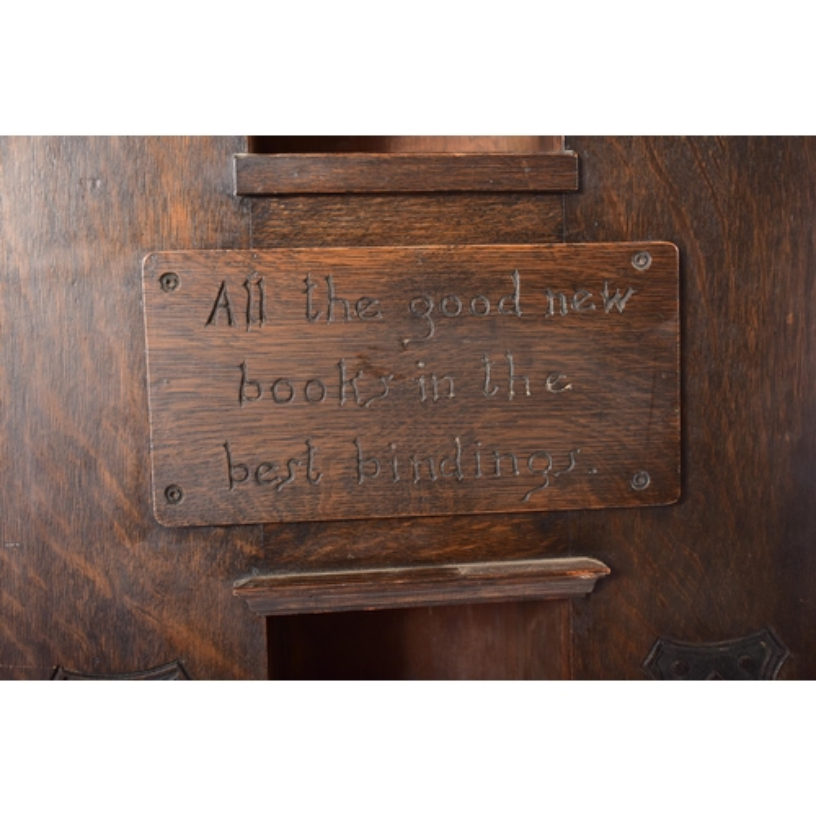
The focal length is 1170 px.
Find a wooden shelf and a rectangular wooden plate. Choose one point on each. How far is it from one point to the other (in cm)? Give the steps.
Wooden shelf: pixel (420, 585), depth ≈ 59.7 cm
Rectangular wooden plate: pixel (413, 379), depth ≈ 59.4 cm
Gap across the image ≈ 10.5 cm
Depth gap = 59.7 - 59.4 = 0.3 cm
Straight-line distance = √(gap across the image² + depth gap²) = √(10.5² + 0.3²) = 10.5 cm
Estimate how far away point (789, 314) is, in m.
0.610
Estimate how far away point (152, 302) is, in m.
0.584
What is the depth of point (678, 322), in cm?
60.1
